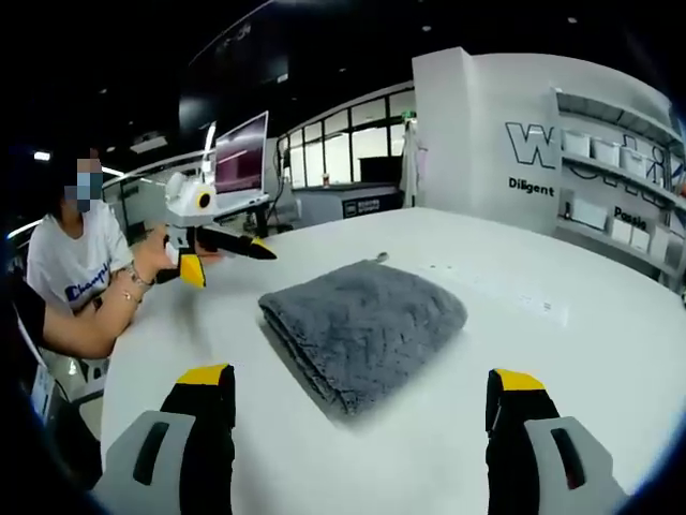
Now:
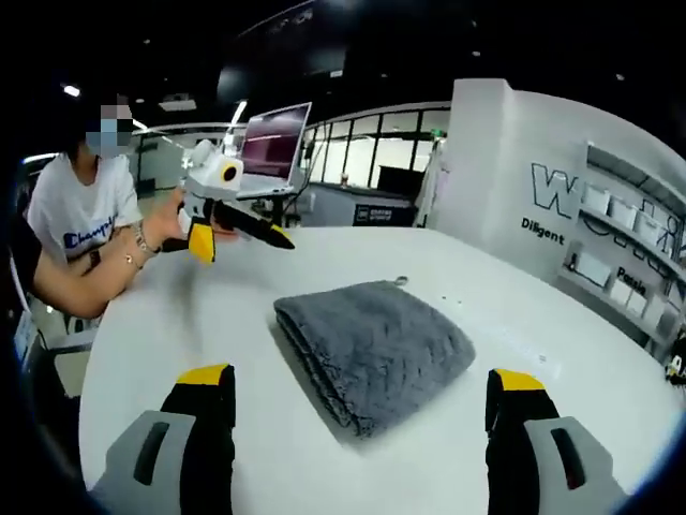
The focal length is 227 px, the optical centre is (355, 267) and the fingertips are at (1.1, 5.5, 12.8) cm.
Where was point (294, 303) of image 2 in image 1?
[272, 296]
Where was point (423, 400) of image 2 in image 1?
[414, 368]
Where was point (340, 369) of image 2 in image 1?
[317, 346]
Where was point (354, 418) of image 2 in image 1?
[337, 394]
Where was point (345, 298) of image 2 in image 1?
[325, 283]
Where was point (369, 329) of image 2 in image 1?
[345, 306]
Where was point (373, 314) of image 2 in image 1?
[350, 292]
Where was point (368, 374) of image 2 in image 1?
[346, 348]
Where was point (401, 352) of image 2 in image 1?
[379, 321]
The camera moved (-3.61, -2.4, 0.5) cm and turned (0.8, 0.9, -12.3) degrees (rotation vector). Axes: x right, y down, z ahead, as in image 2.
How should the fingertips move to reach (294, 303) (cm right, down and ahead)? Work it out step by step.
Same point in image 1: (272, 296)
Lens distortion: small
Corrected for the turn = (272, 296) rotated by (-0.8, -0.9, 12.3) degrees = (263, 281)
Disparity in x = 263 - 294 = -31 px
Pixels from centre = 263 - 355 = -92 px
Depth = (focal length * move right - pixels from centre * move ahead) / disparity = (227 * (-3.61) - (-92) * 0.5) / (-31) = (-819.47 - (-46)) / (-31) = -773.47 / (-31) = 25.0 cm
Right of the camera ~ -7.0 cm
Down from the camera ~ 4.1 cm
From the fingertips = (right, down, depth) - fingertips = (-7.0, 4.1, 25.0) - (1.1, 5.5, 12.8) = (-8.1, -1.4, 12.2) cm
Is that point where the fingertips would close? no
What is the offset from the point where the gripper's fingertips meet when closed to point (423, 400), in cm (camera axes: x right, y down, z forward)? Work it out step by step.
Same point in image 1: (414, 368)
Lens distortion: too large to triangulate
Estimated depth ~ 17.7 cm
Right of the camera ~ 6.3 cm
Down from the camera ~ 12.3 cm
From the fingertips = (right, down, depth) - fingertips = (6.3, 12.3, 17.7) - (1.1, 5.5, 12.8) = (5.2, 6.8, 4.9) cm
Is that point where the fingertips would close? no
